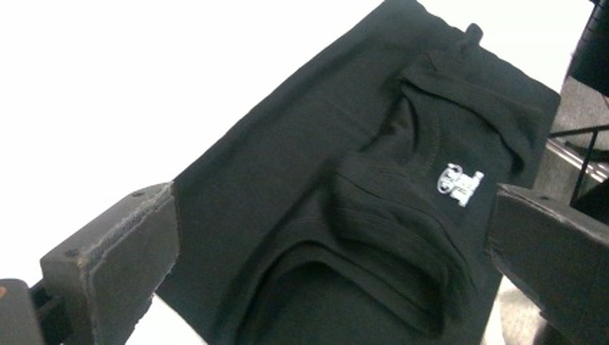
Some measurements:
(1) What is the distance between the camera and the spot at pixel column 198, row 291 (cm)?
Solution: 17.6 centimetres
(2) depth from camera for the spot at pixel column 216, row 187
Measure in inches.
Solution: 8.0 inches
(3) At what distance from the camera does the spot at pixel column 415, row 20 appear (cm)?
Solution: 32.6 centimetres
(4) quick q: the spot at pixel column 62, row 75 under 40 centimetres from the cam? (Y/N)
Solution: Y
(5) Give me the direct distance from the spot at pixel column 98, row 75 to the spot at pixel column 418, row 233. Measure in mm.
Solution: 250 millimetres
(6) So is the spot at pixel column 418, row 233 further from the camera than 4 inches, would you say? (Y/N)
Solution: Y
